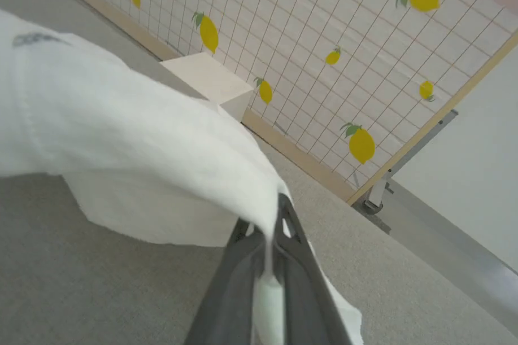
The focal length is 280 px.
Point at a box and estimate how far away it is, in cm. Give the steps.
Location: (212, 79)
Opposite edges: (182, 57), (247, 105)
Apparent size = √((247 - 182)² + (105 - 57)²) = 81 px
True size ≈ 25.0 cm
Depth = focal length × true size / apparent size = 280 × 25.0 / 81 = 86.4 cm
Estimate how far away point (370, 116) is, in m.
0.741
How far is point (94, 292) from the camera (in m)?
0.181
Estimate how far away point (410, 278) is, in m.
0.315
